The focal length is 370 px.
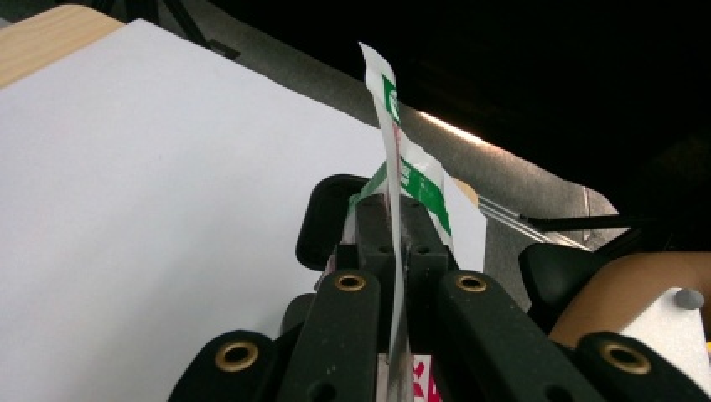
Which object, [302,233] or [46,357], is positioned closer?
[302,233]

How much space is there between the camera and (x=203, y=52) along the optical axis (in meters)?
0.46

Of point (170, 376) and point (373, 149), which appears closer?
point (170, 376)

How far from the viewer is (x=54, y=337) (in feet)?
0.81

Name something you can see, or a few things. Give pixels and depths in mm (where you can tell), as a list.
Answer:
- packet [399,176]
- white sheet [151,193]: 331 mm

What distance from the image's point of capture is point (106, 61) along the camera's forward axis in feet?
1.33

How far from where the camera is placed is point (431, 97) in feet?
4.61

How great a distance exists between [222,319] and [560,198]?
166.0 centimetres

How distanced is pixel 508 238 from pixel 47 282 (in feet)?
4.39

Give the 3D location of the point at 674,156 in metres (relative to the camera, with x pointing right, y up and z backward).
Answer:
(1.111, 0.155, -1.256)

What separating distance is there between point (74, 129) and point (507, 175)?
1.54 metres

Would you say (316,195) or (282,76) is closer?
(316,195)

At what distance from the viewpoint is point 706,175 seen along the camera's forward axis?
1203 mm

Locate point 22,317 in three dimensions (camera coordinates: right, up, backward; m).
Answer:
(-0.230, -0.080, -0.249)

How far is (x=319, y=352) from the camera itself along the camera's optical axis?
54 millimetres

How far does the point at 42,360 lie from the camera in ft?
0.78

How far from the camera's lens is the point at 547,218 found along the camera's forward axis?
4.900 ft

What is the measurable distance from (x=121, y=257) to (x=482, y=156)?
4.978 ft
